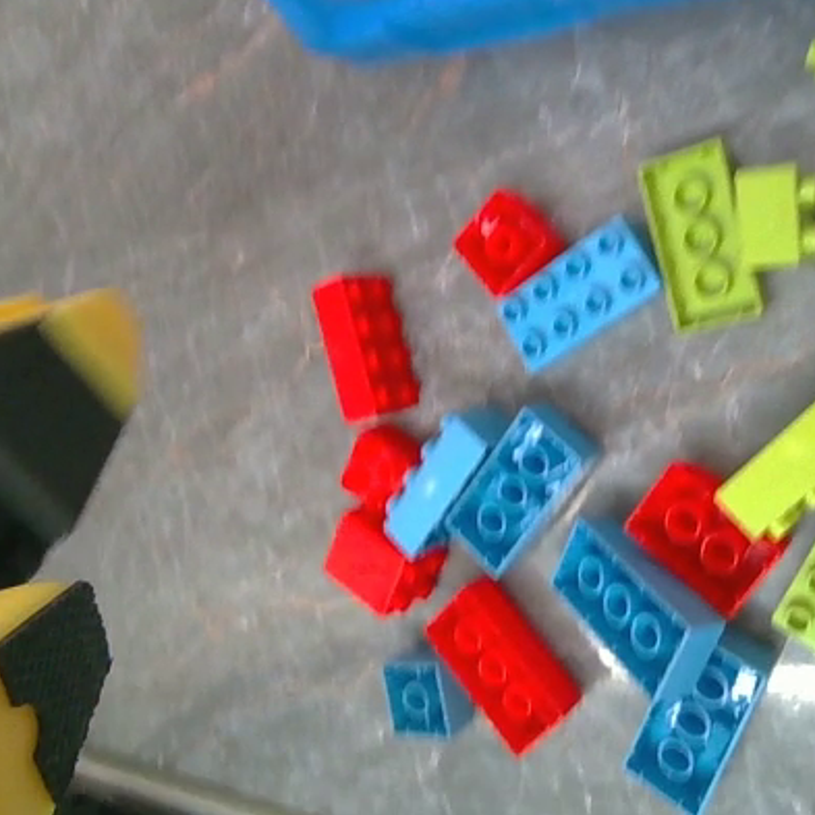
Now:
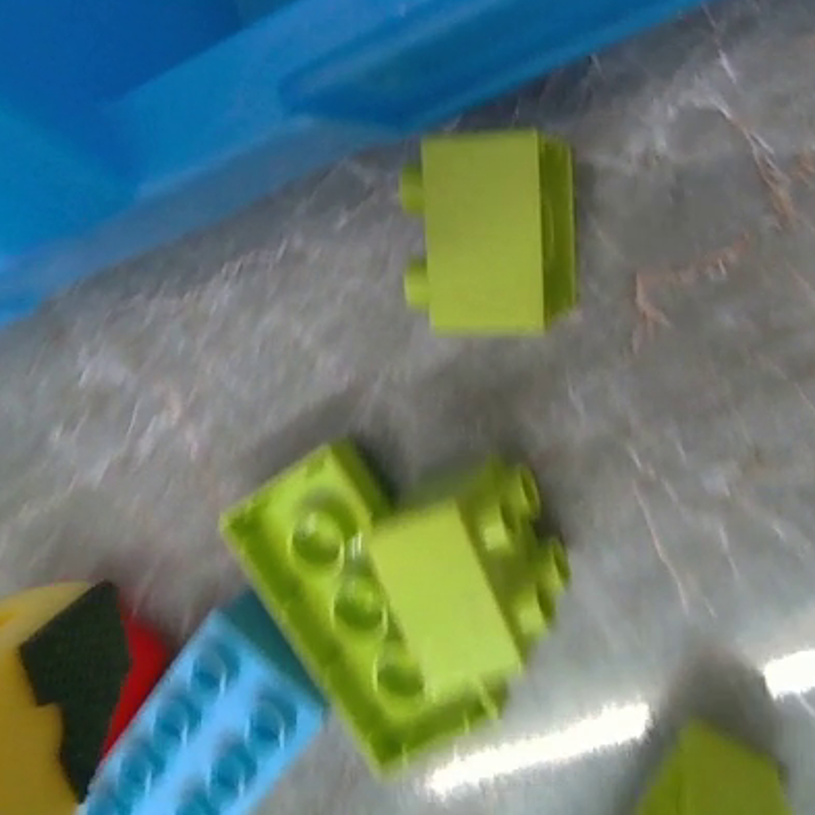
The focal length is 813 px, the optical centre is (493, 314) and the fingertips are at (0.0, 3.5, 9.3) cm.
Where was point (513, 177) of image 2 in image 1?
out of view
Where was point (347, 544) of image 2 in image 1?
[706, 201]
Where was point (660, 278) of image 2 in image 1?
out of view
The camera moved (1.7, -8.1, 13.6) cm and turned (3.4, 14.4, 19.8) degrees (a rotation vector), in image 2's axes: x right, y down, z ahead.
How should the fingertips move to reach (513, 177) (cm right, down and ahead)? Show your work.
Match in image 1: out of view, so can't triangulate
Depth ≈ 12.7 cm
Right of the camera = (x - centre x) * depth / focal length = (513 - 493) * 12.7 / 813 = 0.3 cm
Down from the camera = (y - centre y) * depth / focal length = (177 - 314) * 12.7 / 813 = -2.1 cm
Offset = (right, down, depth) - fingertips = (0.3, -2.1, 12.7) - (0.0, 3.5, 9.3) = (0.3, -5.6, 3.4) cm
Between the fingers? no
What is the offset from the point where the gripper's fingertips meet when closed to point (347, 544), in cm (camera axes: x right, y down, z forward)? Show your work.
Match in image 1: (706, 201)
Lens distortion: small
With the camera's turn undone = (706, 201) rotated by (-3.4, -14.4, -19.8) degrees = (460, 223)
Shift in y = 223 - 544 = -321 px
Pixels from centre = 223 - 314 = -91 px
Depth = (focal length * move down - pixels from centre * move ahead) / shift = (813 * (-8.1) - (-91) * 13.6) / (-321) = (-6585.3 - (-1237.6)) / (-321) = -5347.7 / (-321) = 16.7 cm
Right of the camera = (x - centre x) * depth / focal length = (347 - 493) * 16.7 / 813 = -3.0 cm
Down from the camera = (y - centre y) * depth / focal length = (544 - 314) * 16.7 / 813 = 4.7 cm
Offset = (right, down, depth) - fingertips = (-3.0, 4.7, 16.7) - (0.0, 3.5, 9.3) = (-3.0, 1.2, 7.4) cm
Between the fingers? no
